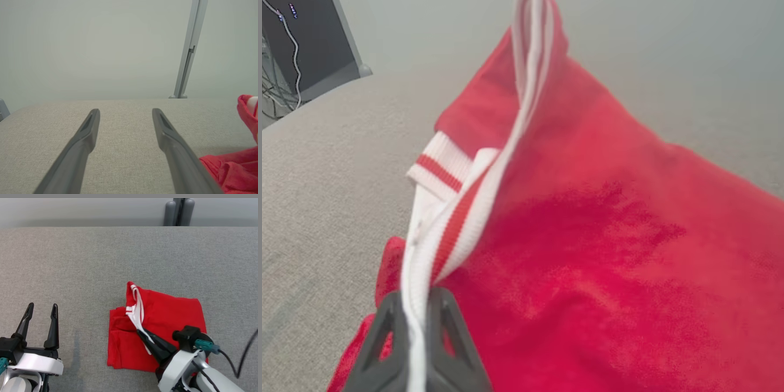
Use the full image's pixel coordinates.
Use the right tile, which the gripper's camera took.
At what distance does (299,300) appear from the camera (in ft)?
0.780

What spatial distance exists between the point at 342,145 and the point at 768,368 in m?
0.378

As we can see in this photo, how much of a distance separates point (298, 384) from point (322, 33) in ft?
4.946

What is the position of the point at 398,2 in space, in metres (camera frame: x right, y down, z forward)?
(-0.242, -0.373, 0.865)

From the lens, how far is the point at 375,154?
0.374m

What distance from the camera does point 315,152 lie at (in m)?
0.412

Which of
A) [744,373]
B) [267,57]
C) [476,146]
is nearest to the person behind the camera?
[476,146]

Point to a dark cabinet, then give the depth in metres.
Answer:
[293, 7], 1.334 metres

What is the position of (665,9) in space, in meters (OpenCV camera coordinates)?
(0.166, -0.226, 0.631)

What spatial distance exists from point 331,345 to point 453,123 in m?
0.148

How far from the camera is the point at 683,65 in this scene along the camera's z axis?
0.662 metres

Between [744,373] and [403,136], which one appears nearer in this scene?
[744,373]

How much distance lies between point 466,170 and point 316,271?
0.603ft

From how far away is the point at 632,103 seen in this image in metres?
0.370

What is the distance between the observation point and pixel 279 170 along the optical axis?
1.296 feet

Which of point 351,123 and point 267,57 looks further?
point 267,57

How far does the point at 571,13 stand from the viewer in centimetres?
70.2

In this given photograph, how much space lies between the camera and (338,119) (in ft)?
1.592
